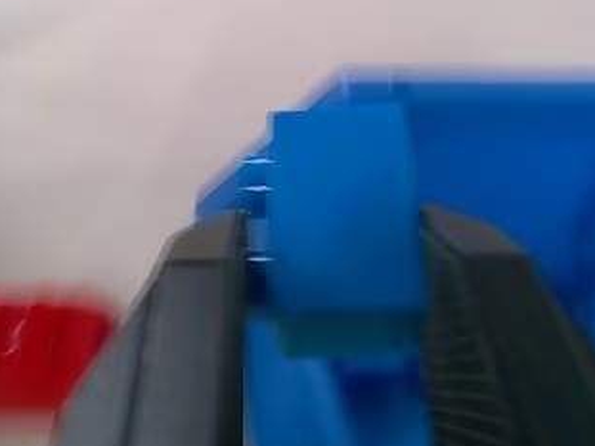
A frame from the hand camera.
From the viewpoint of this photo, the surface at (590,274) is 273 mm away.
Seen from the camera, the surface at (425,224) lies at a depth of 91 mm.
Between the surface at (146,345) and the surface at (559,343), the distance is 37 mm.
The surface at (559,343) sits 68 mm from the camera.
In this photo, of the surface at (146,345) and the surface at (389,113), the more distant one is the surface at (389,113).
